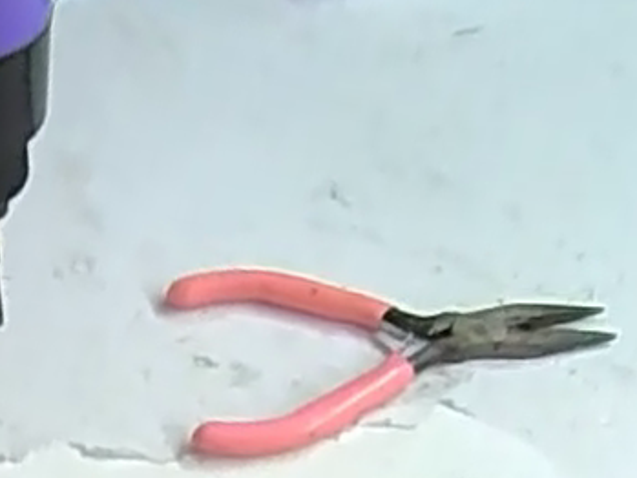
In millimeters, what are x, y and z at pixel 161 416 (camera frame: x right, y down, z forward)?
(-41, 46, 338)

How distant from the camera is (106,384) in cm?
34.6

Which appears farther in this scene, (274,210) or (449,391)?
(274,210)

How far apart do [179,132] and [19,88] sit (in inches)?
6.97

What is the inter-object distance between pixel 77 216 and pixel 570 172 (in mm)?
157

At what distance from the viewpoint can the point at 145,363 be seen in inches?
13.80

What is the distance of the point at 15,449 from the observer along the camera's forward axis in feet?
1.082

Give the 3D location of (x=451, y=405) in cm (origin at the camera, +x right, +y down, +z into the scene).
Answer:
(3.6, 4.5, 34.9)

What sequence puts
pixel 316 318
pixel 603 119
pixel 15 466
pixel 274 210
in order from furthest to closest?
pixel 603 119
pixel 274 210
pixel 316 318
pixel 15 466

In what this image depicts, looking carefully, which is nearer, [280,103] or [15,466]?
[15,466]

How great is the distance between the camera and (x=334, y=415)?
0.336 metres

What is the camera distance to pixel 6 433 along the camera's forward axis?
33.3cm

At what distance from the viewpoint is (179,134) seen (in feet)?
1.419

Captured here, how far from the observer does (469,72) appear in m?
0.462

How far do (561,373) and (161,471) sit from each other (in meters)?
0.113

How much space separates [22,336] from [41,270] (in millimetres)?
27

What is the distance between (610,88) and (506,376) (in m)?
0.150

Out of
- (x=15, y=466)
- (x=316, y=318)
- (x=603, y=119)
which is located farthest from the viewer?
(x=603, y=119)

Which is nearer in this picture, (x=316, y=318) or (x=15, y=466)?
(x=15, y=466)

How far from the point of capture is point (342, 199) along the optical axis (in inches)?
16.21

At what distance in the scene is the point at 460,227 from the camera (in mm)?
400

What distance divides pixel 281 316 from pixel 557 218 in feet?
0.317

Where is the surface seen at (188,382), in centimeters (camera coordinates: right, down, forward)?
(-3.5, 3.8, 34.8)
